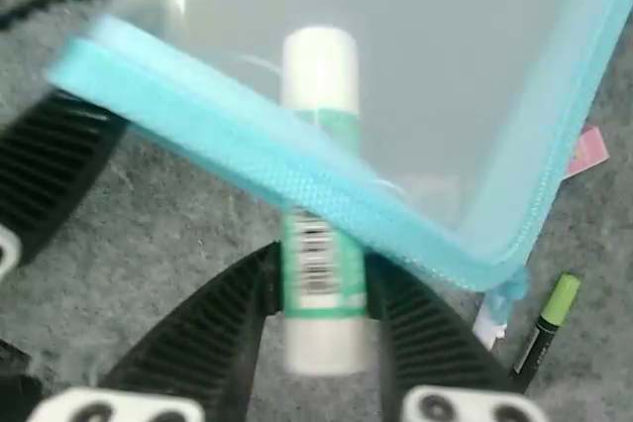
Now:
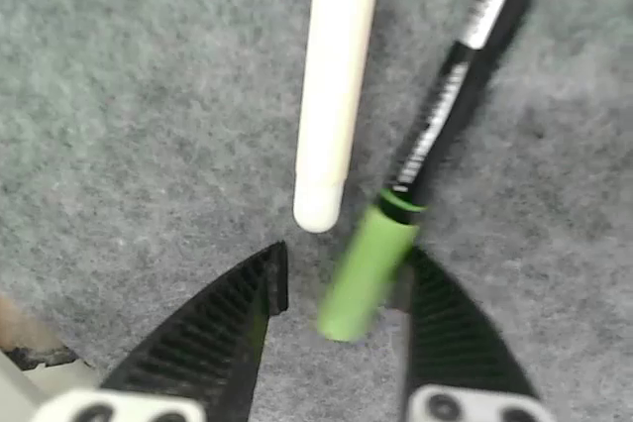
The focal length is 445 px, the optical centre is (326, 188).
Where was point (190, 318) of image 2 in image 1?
on the gripper
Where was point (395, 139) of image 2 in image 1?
hidden
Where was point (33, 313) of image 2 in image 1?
out of view
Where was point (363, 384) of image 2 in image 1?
out of view
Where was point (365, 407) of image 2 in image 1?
out of view
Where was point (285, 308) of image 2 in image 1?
on the gripper
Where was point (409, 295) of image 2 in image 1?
on the gripper
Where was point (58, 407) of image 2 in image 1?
on the gripper
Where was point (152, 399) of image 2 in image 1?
on the gripper
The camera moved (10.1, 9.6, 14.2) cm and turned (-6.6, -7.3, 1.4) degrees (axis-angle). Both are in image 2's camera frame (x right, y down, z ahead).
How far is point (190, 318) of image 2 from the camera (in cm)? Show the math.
Same point in image 1: it moves with the camera, so can't triangulate
Depth by eye ≈ 9.7 cm
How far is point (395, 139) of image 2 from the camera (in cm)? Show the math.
Same point in image 1: hidden, so can't triangulate
Depth by eye ≈ 10.9 cm
